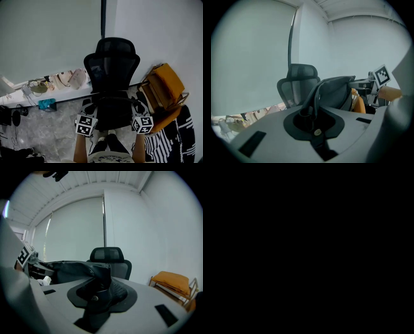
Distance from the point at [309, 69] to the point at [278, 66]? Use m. 0.463
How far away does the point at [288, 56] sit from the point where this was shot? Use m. 0.675
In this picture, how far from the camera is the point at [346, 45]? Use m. 1.002
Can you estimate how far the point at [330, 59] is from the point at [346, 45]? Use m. 0.620
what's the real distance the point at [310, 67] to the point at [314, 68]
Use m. 0.049
